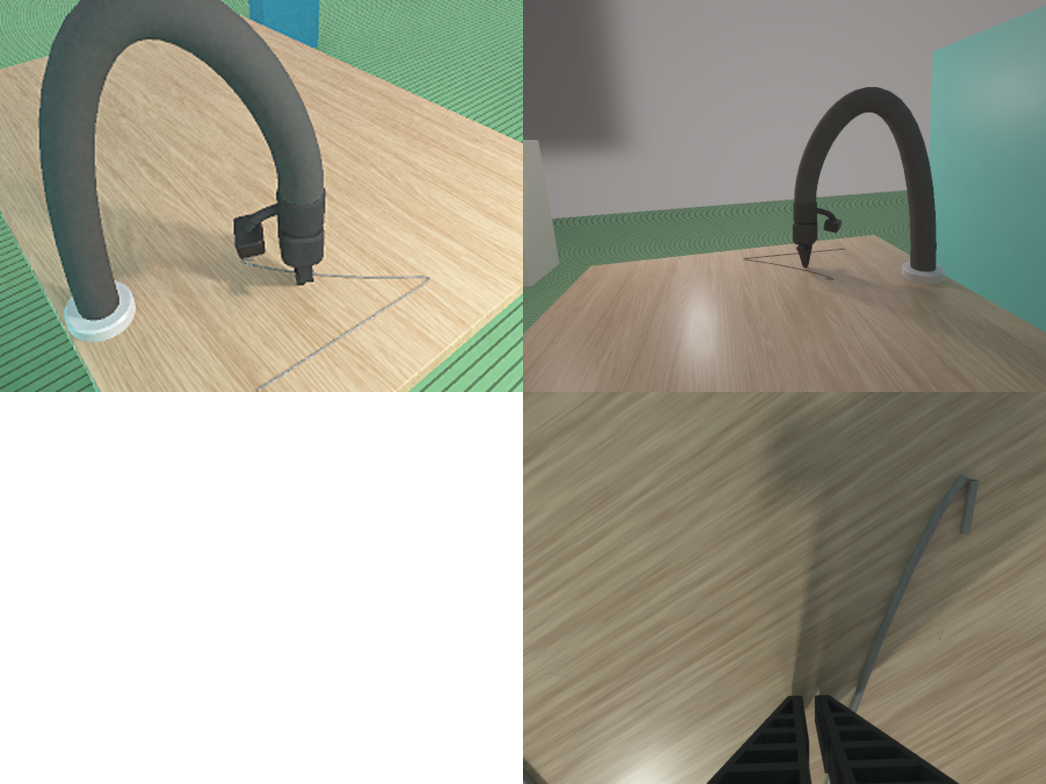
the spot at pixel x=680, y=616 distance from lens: 10.0 cm
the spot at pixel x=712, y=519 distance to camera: 9.4 cm
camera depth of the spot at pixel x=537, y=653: 10.0 cm
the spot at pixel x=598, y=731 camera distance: 10.7 cm
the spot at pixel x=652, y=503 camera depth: 9.2 cm
